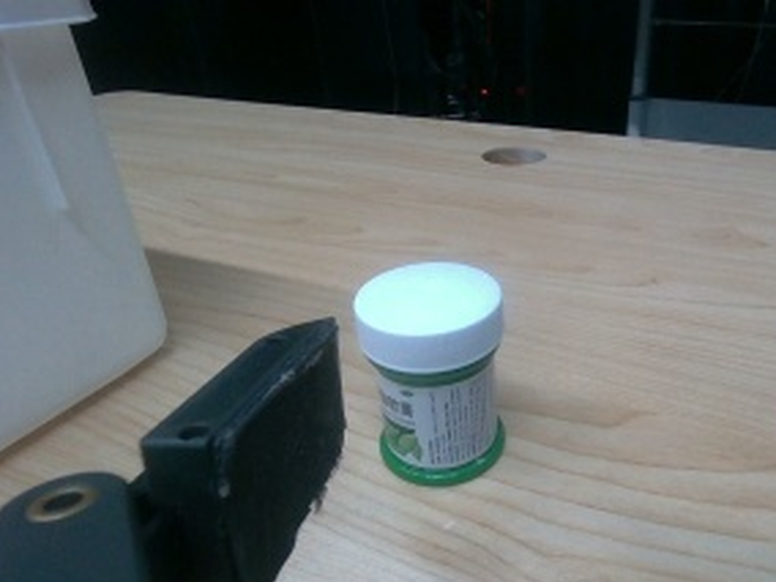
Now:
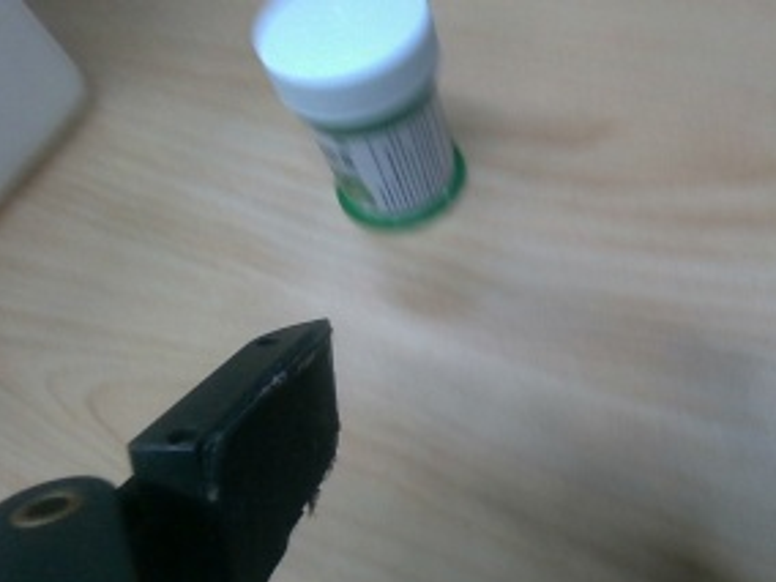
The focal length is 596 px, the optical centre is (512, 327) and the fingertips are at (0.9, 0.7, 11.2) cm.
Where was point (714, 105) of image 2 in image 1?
[732, 406]
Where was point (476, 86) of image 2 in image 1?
[520, 374]
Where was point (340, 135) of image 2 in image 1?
[407, 387]
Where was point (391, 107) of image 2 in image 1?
[458, 369]
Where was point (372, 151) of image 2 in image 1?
[433, 406]
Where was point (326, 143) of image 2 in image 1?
[391, 393]
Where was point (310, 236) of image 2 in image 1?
[345, 483]
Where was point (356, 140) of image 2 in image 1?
[421, 393]
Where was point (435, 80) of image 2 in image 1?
[497, 352]
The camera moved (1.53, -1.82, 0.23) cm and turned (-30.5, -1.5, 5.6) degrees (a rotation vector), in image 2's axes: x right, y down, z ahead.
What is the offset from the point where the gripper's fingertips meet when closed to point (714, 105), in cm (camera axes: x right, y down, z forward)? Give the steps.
Match in image 1: (732, 406)
Lens distortion: small
Corrected for the turn = (732, 406) rotated by (30.5, 1.5, -5.6) degrees = (761, 48)
Parallax in y = 48 - 105 = -57 px
Pixels from centre = 48 - 327 = -279 px
Depth = (focal length · move down - pixels from centre · move ahead) / parallax = (596 · (-1.82) - (-279) · 0.23) / (-57) = (-1084.72 - (-64.17)) / (-57) = -1020.55 / (-57) = 17.9 cm
Right of the camera = (x - centre x) · depth / focal length = (714 - 512) · 17.9 / 596 = 6.1 cm
Down from the camera = (y - centre y) · depth / focal length = (105 - 327) · 17.9 / 596 = -6.7 cm
Offset = (right, down, depth) - fingertips = (6.1, -6.7, 17.9) - (0.9, 0.7, 11.2) = (5.2, -7.4, 6.7) cm
Would the fingertips close on that exact spot? no
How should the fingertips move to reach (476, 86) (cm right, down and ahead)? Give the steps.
Match in image 1: (520, 374)
Lens distortion: small
Corrected for the turn = (520, 374) rotated by (30.5, 1.5, -5.6) degrees = (526, 35)
Parallax in y = 35 - 86 = -51 px
Pixels from centre = 35 - 327 = -292 px
Depth = (focal length · move down - pixels from centre · move ahead) / parallax = (596 · (-1.82) - (-292) · 0.23) / (-51) = (-1084.72 - (-67.16)) / (-51) = -1017.56 / (-51) = 20.0 cm
Right of the camera = (x - centre x) · depth / focal length = (476 - 512) · 20.0 / 596 = -1.2 cm
Down from the camera = (y - centre y) · depth / focal length = (86 - 327) · 20.0 / 596 = -8.1 cm
Offset = (right, down, depth) - fingertips = (-1.2, -8.1, 20.0) - (0.9, 0.7, 11.2) = (-2.1, -8.8, 8.8) cm
Would the fingertips close on that exact spot? no
